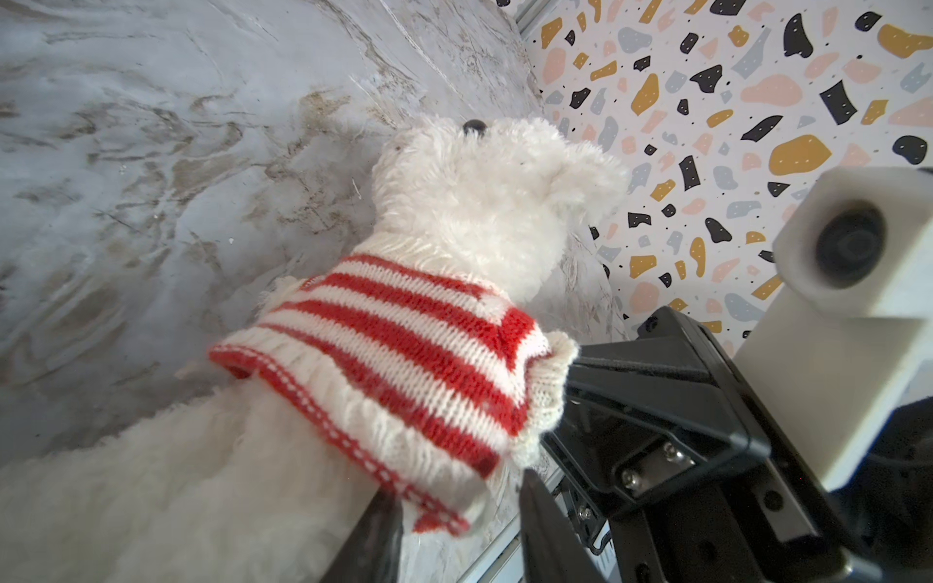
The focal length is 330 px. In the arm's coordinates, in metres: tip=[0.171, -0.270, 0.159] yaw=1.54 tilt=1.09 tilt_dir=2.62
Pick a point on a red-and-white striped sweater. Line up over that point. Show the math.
Red-and-white striped sweater: at (404, 353)
Going straight down, the gripper lands at: (458, 496)
Offset right in the image ≈ -0.020 m
Offset up in the image ≈ 0.036 m
Image right, in the arm's axes = (cos(yaw), sin(yaw)) = (cos(1.54), sin(1.54)) = (0.031, 1.000)
Image up, in the arm's axes = (-sin(yaw), cos(yaw)) = (-1.000, 0.031)
Move = offset right · image right + offset up · image up = -0.020 · (0.031, 1.000) + 0.036 · (-1.000, 0.031) = (-0.037, -0.019) m
Target = tip + move = (0.171, -0.270) + (-0.037, -0.019) = (0.134, -0.289) m
Length of the move = √((-0.037)² + (-0.019)²) = 0.042 m
Lined up before moving (within 0.02 m)? 0.042 ≥ 0.02, so no
